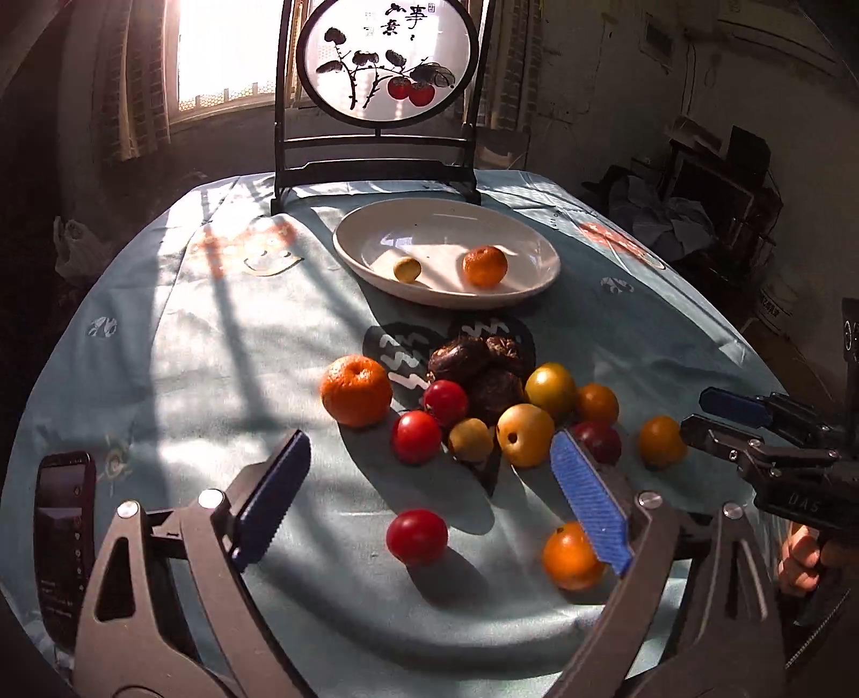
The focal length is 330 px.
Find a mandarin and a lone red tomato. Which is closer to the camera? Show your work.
Mandarin: pixel (356, 391), depth ~ 18.8 cm
Lone red tomato: pixel (417, 537), depth ~ 13.6 cm
Comparison: 13.6 < 18.8
Closer: lone red tomato
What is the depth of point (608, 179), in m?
1.08
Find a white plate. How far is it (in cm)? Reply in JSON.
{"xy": [532, 247], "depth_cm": 39.9}
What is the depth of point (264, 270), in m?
0.32
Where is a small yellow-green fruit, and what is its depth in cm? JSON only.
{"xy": [407, 269], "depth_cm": 31.2}
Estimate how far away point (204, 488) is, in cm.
15.2
